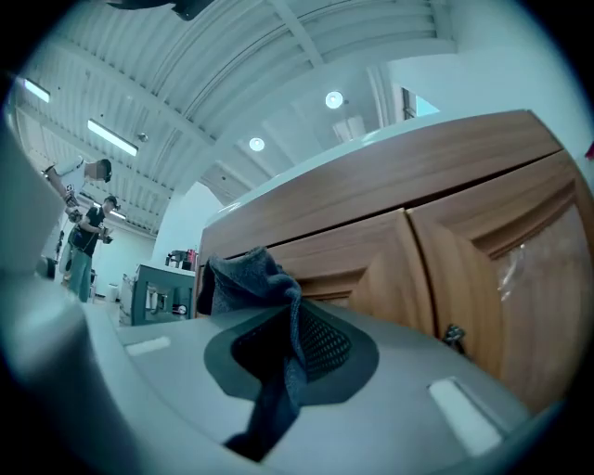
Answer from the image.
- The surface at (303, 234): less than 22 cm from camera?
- yes
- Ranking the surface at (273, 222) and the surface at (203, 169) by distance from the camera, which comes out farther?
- the surface at (203, 169)
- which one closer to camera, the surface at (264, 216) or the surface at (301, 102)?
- the surface at (264, 216)
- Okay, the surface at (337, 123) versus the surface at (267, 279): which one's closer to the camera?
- the surface at (267, 279)
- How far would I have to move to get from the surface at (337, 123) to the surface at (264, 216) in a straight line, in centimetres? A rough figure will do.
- 559 cm
